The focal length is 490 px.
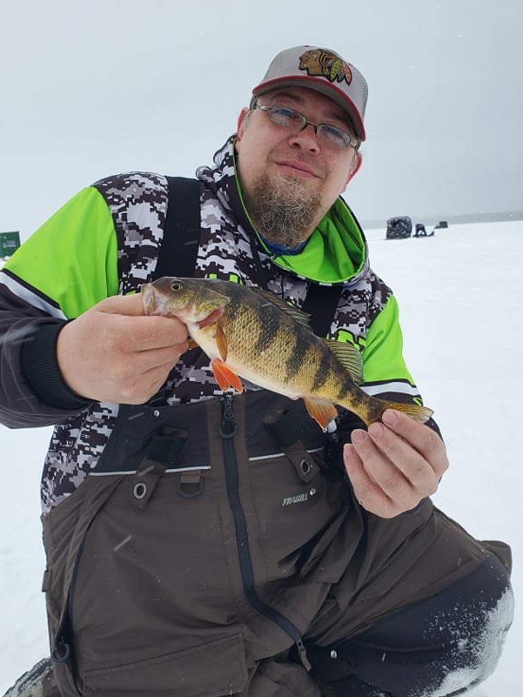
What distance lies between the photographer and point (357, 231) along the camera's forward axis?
237 cm

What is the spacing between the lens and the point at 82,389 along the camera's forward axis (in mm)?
1520

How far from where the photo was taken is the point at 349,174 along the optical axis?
254 centimetres

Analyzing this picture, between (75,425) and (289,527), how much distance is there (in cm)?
90

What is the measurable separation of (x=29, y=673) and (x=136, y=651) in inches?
33.9

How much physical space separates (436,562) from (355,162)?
78.2 inches

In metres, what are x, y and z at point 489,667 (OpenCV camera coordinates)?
(0.94, 1.31, 1.95)

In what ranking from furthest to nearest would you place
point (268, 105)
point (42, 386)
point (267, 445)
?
point (268, 105) > point (267, 445) > point (42, 386)

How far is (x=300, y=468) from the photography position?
6.38 ft

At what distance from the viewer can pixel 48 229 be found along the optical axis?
188cm

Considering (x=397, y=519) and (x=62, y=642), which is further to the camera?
(x=397, y=519)

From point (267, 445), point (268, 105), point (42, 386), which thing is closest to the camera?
point (42, 386)

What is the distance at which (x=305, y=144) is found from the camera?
2.27 m

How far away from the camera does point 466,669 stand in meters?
1.92

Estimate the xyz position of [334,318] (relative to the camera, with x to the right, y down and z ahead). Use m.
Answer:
(0.33, -0.13, 2.19)

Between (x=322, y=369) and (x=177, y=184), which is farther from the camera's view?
(x=177, y=184)

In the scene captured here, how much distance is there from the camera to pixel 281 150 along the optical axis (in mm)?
2259

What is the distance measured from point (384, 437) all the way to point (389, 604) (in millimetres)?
878

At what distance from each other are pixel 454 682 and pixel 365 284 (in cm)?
171

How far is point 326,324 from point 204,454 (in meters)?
0.79

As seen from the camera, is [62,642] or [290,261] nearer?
[62,642]

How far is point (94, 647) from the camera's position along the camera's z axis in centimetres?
166

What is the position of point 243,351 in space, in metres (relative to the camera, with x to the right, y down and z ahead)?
(-0.06, 0.01, 1.68)
